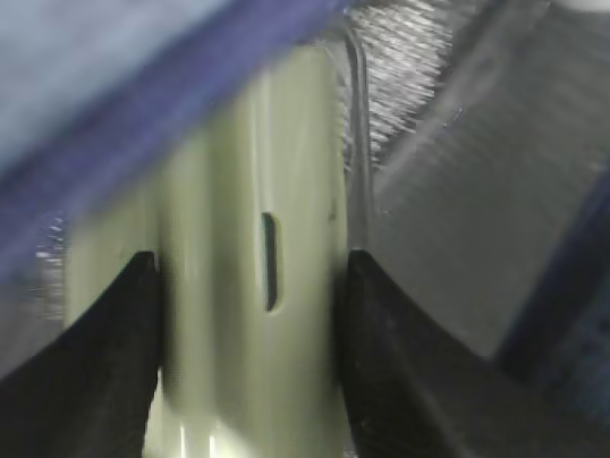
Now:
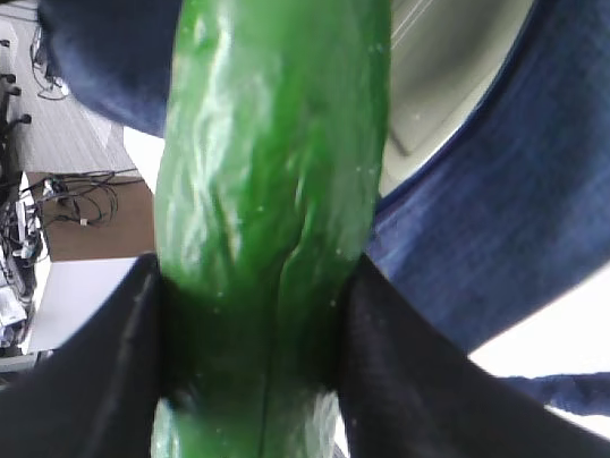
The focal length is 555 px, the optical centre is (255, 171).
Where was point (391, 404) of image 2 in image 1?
on the gripper
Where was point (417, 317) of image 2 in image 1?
on the gripper
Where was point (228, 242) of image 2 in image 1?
moved
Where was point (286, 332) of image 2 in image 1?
moved
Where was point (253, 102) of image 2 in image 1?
out of view
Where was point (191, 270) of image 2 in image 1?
moved
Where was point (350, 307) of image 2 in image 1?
on the gripper
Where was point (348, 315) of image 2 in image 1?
on the gripper
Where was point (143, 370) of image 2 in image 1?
on the gripper
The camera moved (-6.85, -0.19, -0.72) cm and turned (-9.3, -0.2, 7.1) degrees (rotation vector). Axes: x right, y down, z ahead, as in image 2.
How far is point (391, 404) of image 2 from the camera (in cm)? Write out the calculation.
Match in image 1: it moves with the camera, so can't triangulate
Depth ≈ 7.4 cm
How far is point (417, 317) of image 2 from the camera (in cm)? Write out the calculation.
Match in image 1: it moves with the camera, so can't triangulate
Depth ≈ 8.9 cm
